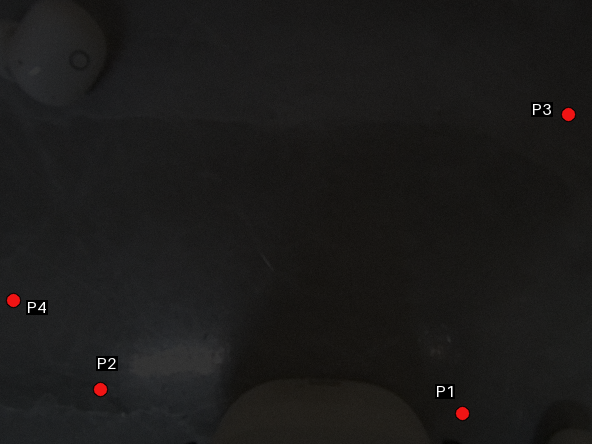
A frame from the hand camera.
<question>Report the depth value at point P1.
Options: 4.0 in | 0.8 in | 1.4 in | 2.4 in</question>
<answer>4.0 in</answer>
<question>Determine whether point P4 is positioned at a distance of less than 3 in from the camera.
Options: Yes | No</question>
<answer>No</answer>
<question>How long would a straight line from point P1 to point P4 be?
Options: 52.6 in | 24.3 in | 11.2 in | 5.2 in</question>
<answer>5.2 in</answer>
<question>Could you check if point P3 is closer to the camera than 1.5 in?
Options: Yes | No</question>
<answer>No</answer>
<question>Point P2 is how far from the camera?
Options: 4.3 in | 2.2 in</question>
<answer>4.3 in</answer>
